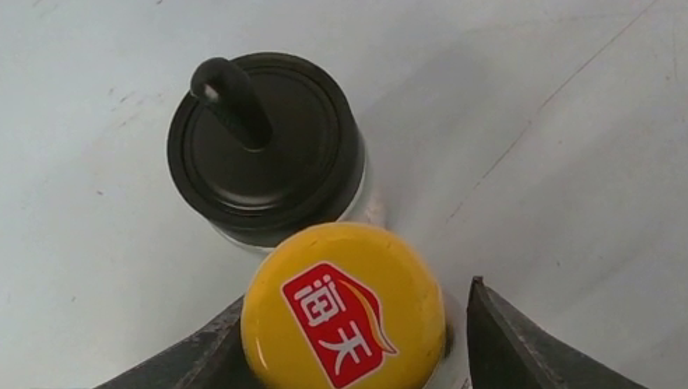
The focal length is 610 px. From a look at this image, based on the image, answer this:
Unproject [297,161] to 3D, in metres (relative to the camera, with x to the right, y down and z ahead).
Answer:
(-0.014, -0.010, 0.189)

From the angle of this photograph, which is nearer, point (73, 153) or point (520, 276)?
point (520, 276)

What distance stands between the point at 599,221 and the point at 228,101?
0.192 m

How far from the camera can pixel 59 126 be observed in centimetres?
33.9

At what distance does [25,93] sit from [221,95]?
0.787 feet

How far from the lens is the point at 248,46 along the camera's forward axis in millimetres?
335

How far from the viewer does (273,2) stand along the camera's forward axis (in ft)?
1.121

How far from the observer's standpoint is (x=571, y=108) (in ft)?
0.971

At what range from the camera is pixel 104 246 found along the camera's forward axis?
312mm

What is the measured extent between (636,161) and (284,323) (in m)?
0.243

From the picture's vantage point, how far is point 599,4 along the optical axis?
1.020ft

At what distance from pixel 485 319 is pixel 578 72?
22.1 cm

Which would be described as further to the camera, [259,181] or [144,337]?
[144,337]

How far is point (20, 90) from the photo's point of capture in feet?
1.149

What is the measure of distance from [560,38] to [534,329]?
236mm

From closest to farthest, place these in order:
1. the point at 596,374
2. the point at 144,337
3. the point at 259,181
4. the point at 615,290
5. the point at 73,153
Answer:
the point at 596,374 < the point at 259,181 < the point at 615,290 < the point at 144,337 < the point at 73,153

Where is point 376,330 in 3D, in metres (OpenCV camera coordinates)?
(0.005, 0.021, 0.092)

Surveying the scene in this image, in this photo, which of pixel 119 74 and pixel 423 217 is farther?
pixel 119 74

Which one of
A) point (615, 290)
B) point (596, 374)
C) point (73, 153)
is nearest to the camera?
point (596, 374)

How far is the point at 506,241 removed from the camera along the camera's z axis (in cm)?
28.1

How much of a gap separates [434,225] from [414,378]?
0.201m

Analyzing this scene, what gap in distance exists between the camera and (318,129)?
0.193 meters

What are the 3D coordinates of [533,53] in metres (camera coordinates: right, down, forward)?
(0.097, -0.072, 0.308)
